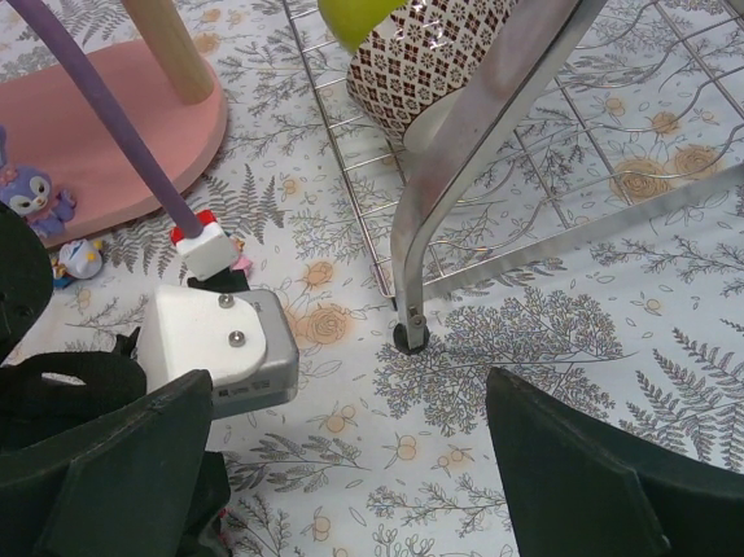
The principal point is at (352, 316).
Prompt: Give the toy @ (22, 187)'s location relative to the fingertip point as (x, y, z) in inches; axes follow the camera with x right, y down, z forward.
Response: (-8.5, -4.1, 7.2)

